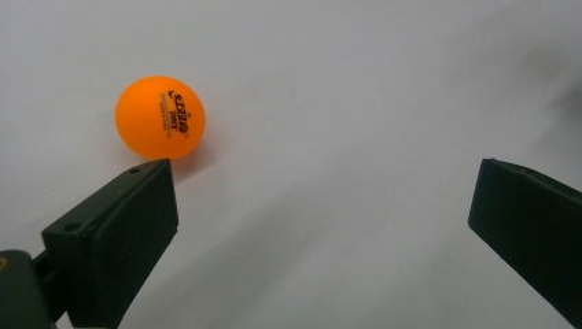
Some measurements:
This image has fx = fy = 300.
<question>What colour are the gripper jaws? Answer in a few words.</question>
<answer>Black or very dark</answer>
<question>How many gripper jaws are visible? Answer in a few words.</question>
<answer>Two gripper jaws</answer>
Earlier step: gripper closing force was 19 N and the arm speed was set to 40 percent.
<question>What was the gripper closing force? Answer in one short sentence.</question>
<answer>The gripper closing force was 19 N.</answer>
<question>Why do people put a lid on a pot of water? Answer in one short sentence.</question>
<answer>A lid keeps heat in so the water boils faster.</answer>
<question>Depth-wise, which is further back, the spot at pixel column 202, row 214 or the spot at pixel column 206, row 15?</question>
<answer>The spot at pixel column 206, row 15</answer>
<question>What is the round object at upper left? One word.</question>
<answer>Ball</answer>
